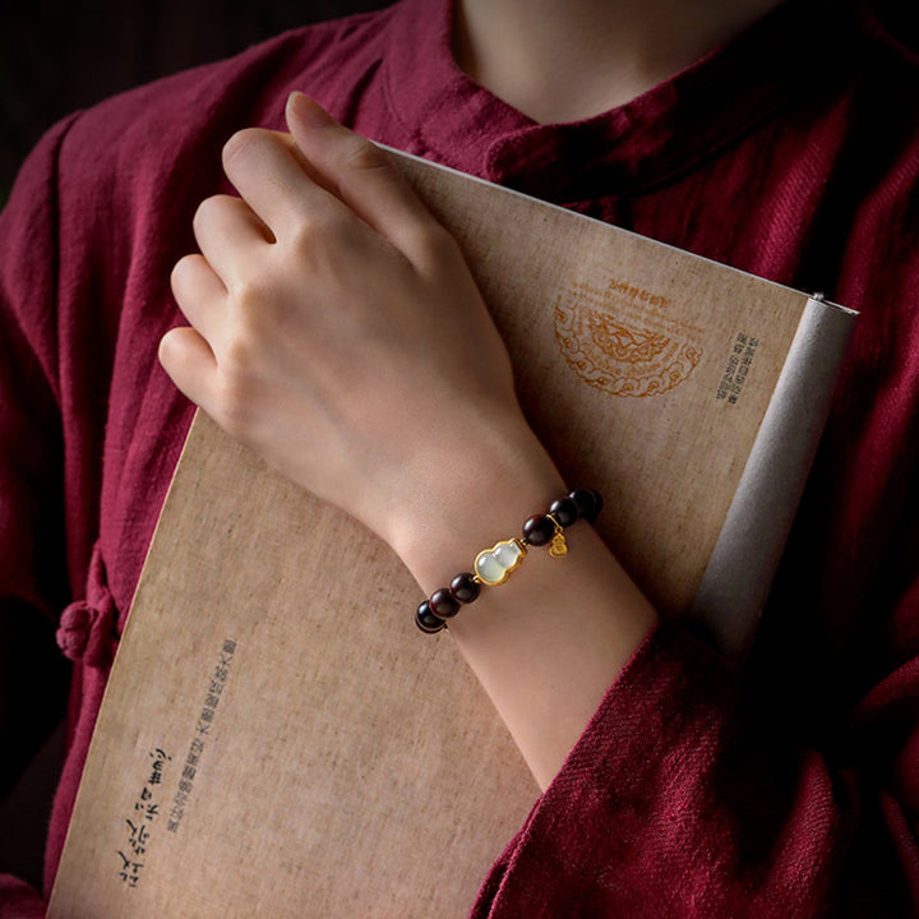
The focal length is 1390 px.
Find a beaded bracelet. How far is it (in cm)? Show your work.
Location: (508, 557)
Opposite edges: (416, 624), (599, 493)
Size in pixels = √((599 − 416)² + (624 − 493)²) = 225 px
Physical size ≈ 6.6 cm
Distance = focal length × physical size / size in pixels = 1390 × 6.6 / 225 = 40.8 cm
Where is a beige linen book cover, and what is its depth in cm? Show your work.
Location: (329, 641)
Opposite edges: (49, 915), (770, 283)
Size in pixels = √((770 − 49)² + (915 − 283)²) = 959 px
Physical size ≈ 29.8 cm
Distance = focal length × physical size / size in pixels = 1390 × 29.8 / 959 = 43.2 cm
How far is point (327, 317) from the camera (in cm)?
42.2
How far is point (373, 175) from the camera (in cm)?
42.6
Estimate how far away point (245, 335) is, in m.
0.427
